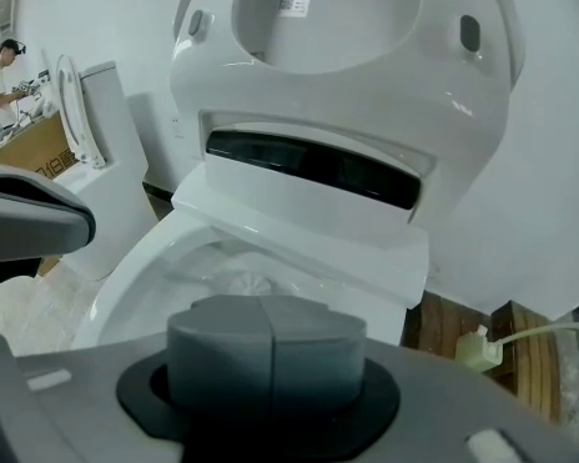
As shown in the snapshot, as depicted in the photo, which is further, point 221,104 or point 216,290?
point 216,290

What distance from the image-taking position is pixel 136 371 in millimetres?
40

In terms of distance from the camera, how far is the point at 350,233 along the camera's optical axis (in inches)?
9.13

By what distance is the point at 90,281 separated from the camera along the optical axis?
1.781 feet

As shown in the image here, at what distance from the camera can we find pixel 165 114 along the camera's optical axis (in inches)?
20.31

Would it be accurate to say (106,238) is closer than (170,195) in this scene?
Yes

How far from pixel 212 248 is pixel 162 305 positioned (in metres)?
0.144

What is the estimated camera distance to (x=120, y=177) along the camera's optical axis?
50.5cm

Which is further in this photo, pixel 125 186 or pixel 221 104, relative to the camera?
pixel 125 186

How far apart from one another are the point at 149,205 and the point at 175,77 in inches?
26.54

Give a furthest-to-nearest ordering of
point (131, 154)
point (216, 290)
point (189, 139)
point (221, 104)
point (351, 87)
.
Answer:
point (131, 154), point (216, 290), point (189, 139), point (221, 104), point (351, 87)

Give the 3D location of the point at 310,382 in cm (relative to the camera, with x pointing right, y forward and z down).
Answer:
(0.8, 5.0, 4.7)

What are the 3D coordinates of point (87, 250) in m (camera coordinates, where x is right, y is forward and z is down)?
(-0.754, 0.470, 0.072)

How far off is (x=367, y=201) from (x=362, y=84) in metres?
0.119

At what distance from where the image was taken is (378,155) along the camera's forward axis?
0.201 metres

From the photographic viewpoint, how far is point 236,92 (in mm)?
189

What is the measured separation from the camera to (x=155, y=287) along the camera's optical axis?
24.9 cm

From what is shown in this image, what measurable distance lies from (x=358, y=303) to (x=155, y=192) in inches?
44.97

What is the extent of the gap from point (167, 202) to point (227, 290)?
0.836m

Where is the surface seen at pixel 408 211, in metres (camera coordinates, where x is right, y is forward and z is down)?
(0.136, 0.201, -0.022)

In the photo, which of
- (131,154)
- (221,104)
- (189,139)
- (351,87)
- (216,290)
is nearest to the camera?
(351,87)

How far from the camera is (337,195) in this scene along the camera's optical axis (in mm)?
215

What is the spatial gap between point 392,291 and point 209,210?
11.00 inches
